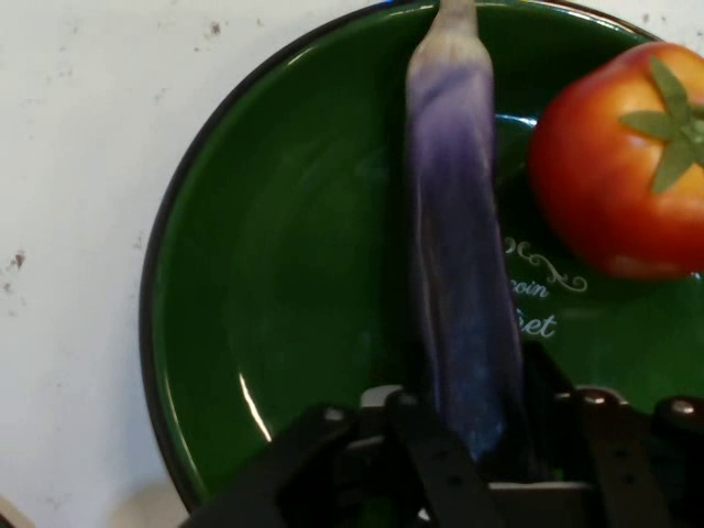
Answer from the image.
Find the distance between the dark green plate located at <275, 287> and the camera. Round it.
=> The distance from the camera to the dark green plate located at <275, 287> comes out to 23 cm.
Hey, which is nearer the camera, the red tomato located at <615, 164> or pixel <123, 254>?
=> Weighing the red tomato located at <615, 164> against pixel <123, 254> for camera distance, the nearer is the red tomato located at <615, 164>.
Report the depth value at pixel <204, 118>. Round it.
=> Looking through the camera, pixel <204, 118> is about 25 cm away.
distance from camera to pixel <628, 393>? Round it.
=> From the lens, pixel <628, 393> is about 23 cm away.
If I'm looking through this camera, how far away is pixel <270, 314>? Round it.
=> The camera sees pixel <270, 314> at a depth of 23 cm.
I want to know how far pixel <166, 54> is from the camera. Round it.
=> In this image, the depth of pixel <166, 54> is roughly 26 cm.
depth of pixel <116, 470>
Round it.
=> Pixel <116, 470> is at a depth of 21 cm.
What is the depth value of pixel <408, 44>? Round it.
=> The distance from the camera to pixel <408, 44> comes out to 23 cm.
